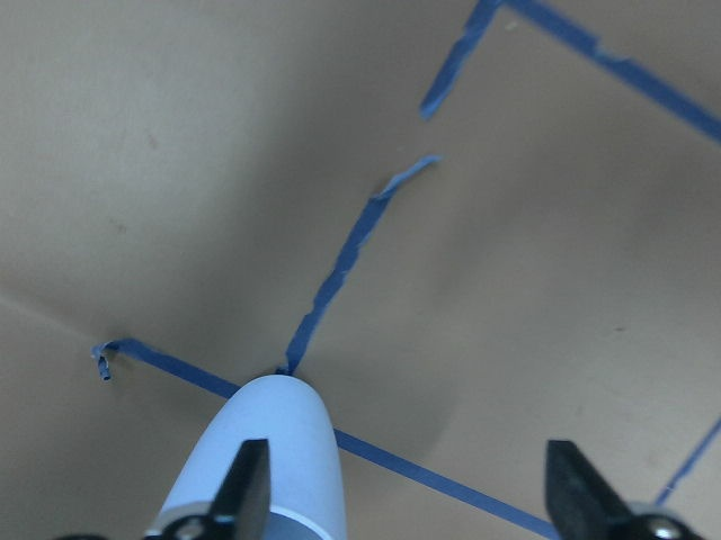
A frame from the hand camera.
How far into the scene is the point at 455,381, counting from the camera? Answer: Roughly 33.6 cm.
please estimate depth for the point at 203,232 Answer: Approximately 30.3 cm.
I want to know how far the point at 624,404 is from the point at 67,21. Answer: Roughly 40.3 cm.
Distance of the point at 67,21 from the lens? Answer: That's 27.2 cm.
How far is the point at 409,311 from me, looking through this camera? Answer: Approximately 32.2 cm.
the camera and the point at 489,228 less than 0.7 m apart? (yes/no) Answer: yes
